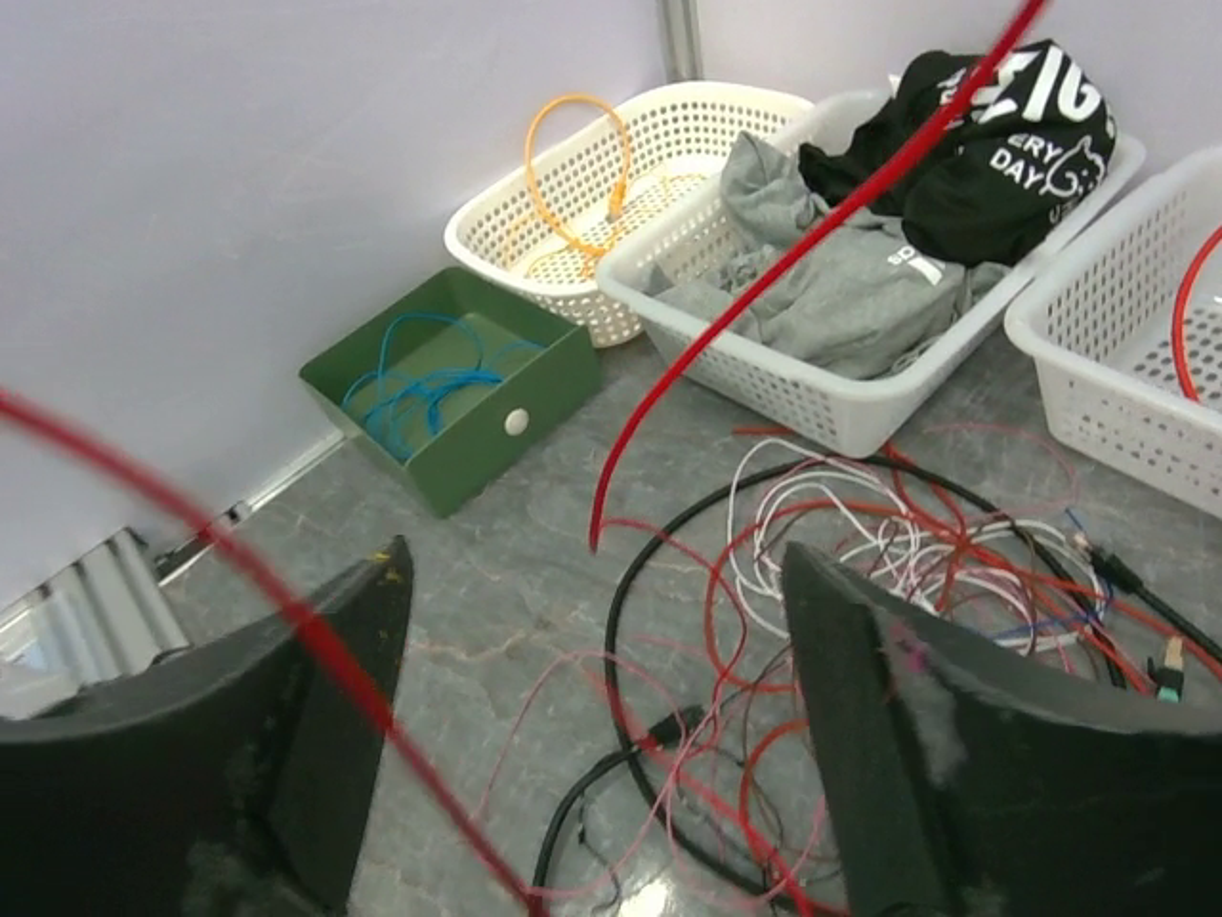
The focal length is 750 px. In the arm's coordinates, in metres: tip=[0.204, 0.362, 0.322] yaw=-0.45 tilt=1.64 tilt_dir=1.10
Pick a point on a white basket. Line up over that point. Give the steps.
White basket: at (846, 415)
Where the gripper would land: below the image
Error right in the image ≈ 0.110 m
Error up in the image ≈ 0.255 m
Image right, in the arm's axes = (cos(yaw), sin(yaw)) = (cos(-0.45), sin(-0.45)) = (0.900, -0.435)
Image up, in the arm's axes = (-sin(yaw), cos(yaw)) = (0.435, 0.900)
Move = error right × image right + error up × image up = 0.110 × (0.900, -0.435) + 0.255 × (0.435, 0.900) = (0.210, 0.182) m
New position = tip + move = (0.204, 0.362) + (0.210, 0.182) = (0.414, 0.544) m
Distance to move = √(0.210² + 0.182²) = 0.278 m
Already lined up (within 0.02 m)? 0.278 ≥ 0.02, so no
